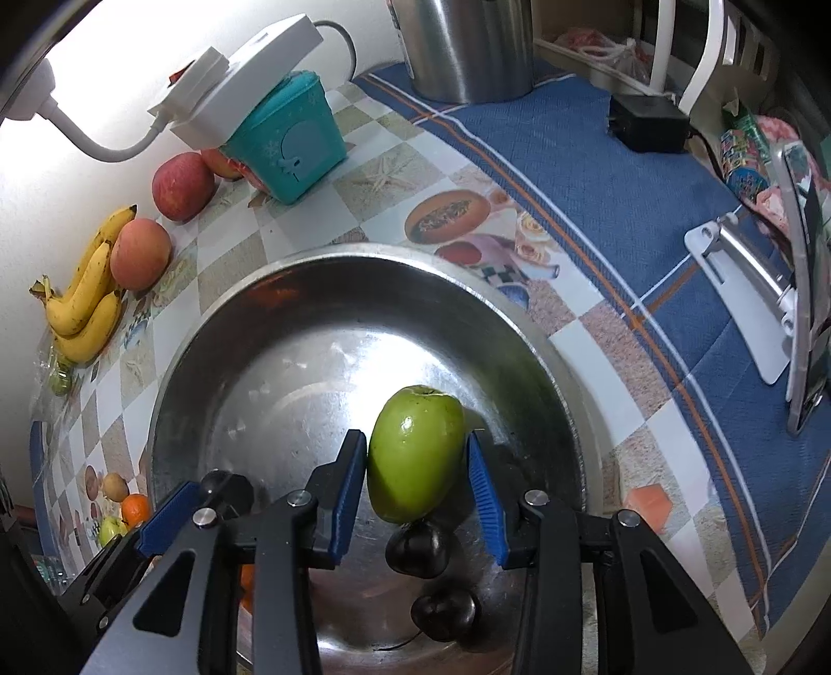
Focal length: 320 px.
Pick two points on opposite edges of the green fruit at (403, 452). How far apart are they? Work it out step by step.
True size ≈ 3.4 cm
Edges: (368, 448), (460, 461)
Size in the image = √((460 − 368)² + (461 − 448)²) = 93 px
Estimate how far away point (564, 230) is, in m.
0.16
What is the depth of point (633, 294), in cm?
13.9
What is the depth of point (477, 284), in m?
0.12
